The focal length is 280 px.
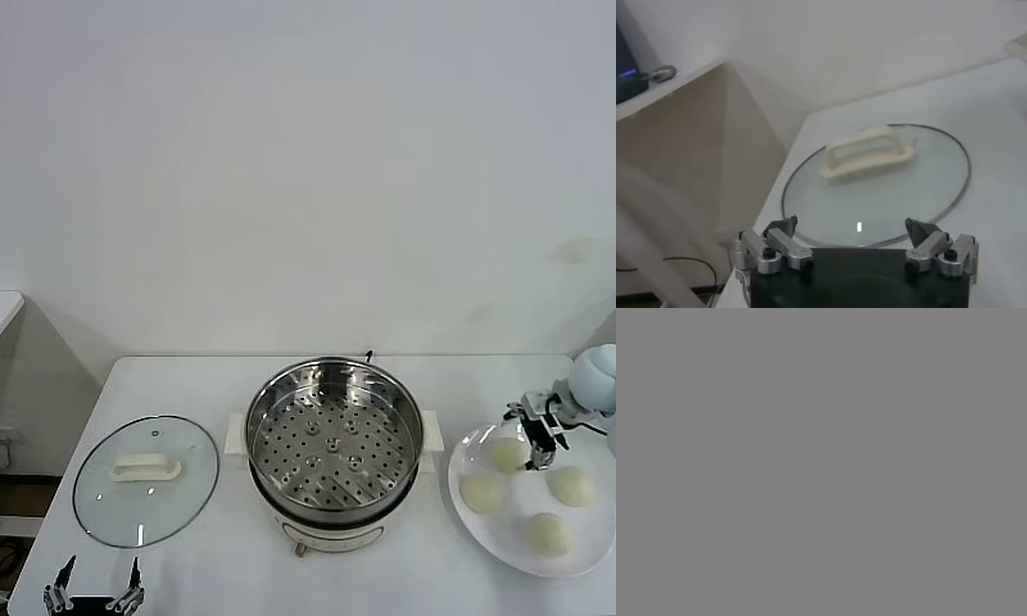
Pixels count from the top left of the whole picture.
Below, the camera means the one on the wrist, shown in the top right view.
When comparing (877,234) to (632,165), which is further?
(632,165)

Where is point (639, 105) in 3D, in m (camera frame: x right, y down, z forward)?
(-0.303, -0.080, 0.482)

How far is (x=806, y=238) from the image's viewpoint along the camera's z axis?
0.348 m

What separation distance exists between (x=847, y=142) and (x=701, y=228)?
91.3 cm

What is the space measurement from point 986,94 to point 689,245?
46.66 inches

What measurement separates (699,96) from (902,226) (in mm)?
698

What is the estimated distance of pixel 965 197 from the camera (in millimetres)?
305

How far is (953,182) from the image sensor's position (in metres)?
0.331

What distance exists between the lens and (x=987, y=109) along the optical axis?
0.443m

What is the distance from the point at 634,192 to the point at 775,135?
0.644m

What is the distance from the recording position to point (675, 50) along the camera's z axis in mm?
744

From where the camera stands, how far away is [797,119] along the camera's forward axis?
2.524 ft

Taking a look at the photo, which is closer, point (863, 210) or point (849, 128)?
point (863, 210)

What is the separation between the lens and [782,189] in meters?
0.468

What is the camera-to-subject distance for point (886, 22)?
1.986ft

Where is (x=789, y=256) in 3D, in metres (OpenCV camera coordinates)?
(-0.017, 0.055, 0.151)

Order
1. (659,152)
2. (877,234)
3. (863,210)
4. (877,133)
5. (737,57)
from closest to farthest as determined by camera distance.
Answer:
(877,234)
(863,210)
(877,133)
(737,57)
(659,152)

